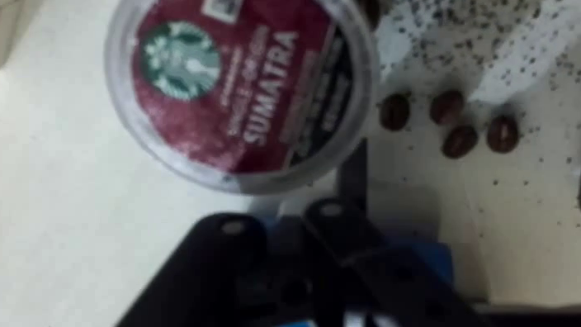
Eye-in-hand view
Report the depth value at the surface at (27, 166). Answer in centimetres. Round it. Tell me briefly.
Answer:
The surface at (27, 166) sits about 18 cm away.
i need the depth for the surface at (116, 133)
Answer in centimetres. Round it. Tell me briefly.
Answer:
Estimated at 17 cm.
Is the surface at (408, 143) or is the surface at (261, 138) the farther one from the camera? Tell me briefly.
Answer:
My answer is the surface at (408, 143).
How far is the surface at (417, 291) to the surface at (261, 138)? Answer in centimetres. Round it. Tell me briefly.
Answer:
My estimate is 4 cm.
